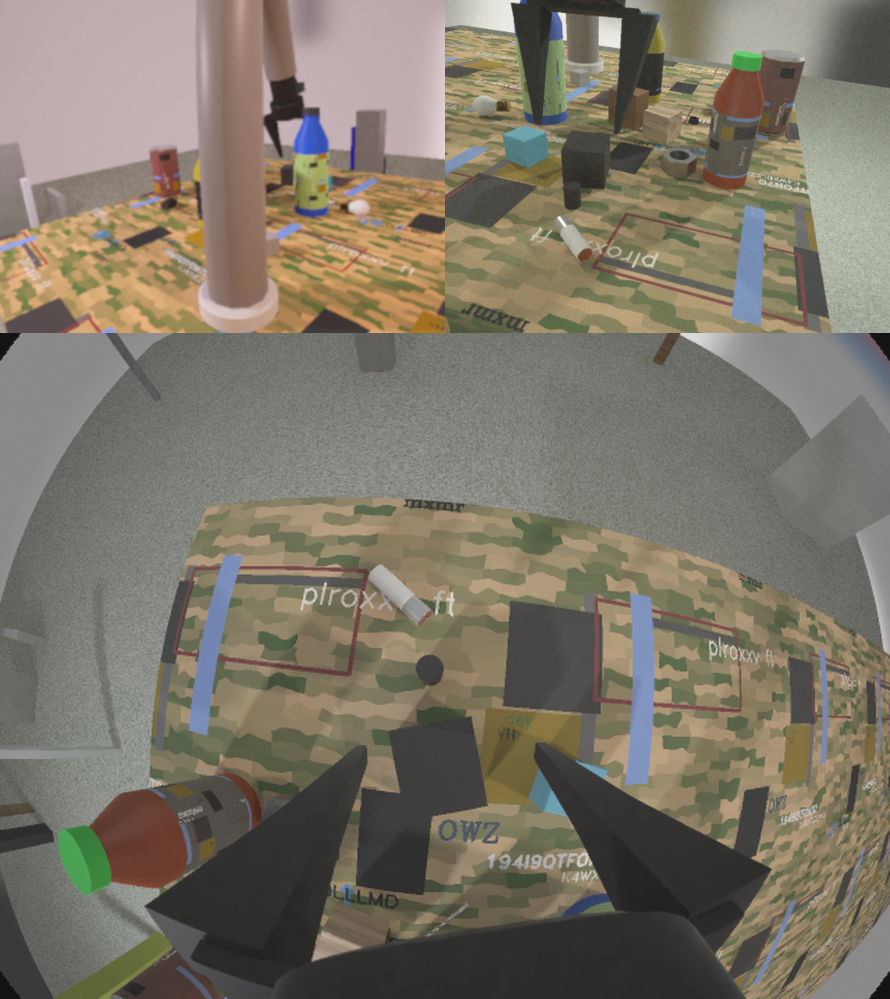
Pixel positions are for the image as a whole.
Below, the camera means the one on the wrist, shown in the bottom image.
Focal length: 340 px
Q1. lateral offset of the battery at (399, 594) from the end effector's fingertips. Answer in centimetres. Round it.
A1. left by 3 centimetres

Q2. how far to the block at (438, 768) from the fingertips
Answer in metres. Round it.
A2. approx. 0.02 metres

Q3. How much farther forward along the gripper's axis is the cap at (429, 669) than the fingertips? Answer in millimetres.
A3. approx. 53 millimetres

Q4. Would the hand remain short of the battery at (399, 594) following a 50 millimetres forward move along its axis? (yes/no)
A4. yes

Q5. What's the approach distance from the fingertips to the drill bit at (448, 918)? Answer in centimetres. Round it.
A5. approx. 1 centimetre

